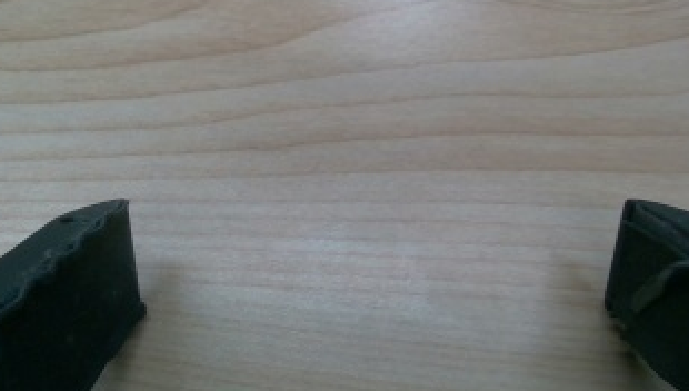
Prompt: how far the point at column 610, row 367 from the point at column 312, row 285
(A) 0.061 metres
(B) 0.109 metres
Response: A

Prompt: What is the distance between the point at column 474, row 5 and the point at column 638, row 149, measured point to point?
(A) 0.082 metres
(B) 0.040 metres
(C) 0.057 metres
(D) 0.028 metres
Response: C

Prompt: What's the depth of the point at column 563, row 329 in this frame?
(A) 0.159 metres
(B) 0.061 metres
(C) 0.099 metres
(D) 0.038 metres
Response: C

